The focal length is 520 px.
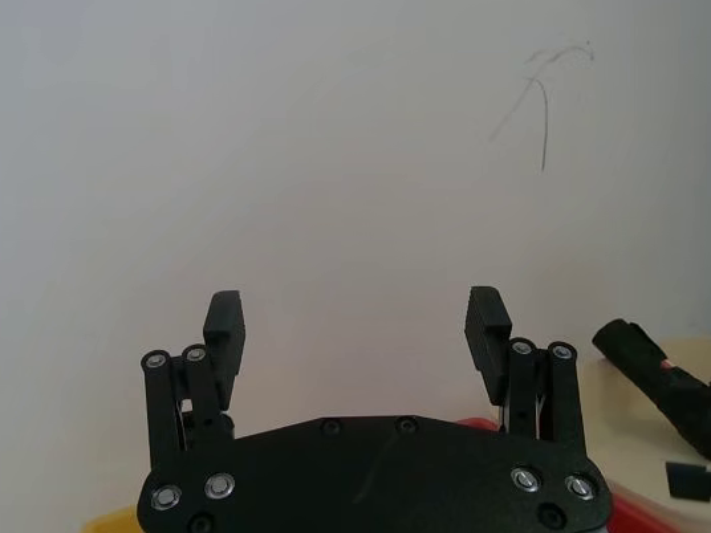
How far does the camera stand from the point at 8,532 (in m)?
0.406

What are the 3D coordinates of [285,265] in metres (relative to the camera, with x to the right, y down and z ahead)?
(-0.067, -0.001, 0.501)

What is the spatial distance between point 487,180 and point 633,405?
339 mm

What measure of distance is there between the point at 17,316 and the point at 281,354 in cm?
22.7

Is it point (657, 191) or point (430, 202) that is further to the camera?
point (657, 191)

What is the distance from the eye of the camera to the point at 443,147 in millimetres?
544

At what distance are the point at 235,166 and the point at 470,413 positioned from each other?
38.7 cm

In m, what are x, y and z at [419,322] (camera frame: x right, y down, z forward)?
(0.070, 0.062, 0.578)

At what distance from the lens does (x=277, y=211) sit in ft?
1.587

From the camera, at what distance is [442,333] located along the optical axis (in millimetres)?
592

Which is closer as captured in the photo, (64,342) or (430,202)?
(64,342)

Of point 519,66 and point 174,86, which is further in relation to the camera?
point 519,66

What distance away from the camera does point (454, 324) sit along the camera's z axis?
0.589 meters

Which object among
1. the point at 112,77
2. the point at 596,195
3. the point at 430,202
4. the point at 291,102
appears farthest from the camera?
the point at 596,195

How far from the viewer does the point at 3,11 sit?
1.210 ft

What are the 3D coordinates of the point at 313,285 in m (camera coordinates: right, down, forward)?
(-0.042, 0.019, 0.517)

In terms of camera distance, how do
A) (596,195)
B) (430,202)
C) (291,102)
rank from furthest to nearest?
(596,195)
(430,202)
(291,102)

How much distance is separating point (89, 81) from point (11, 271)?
0.161 m

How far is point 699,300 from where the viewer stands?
29.01 inches

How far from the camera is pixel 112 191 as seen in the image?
420mm

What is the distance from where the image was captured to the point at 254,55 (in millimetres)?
449

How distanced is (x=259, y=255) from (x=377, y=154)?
0.498ft

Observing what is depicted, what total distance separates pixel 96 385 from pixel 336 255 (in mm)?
246
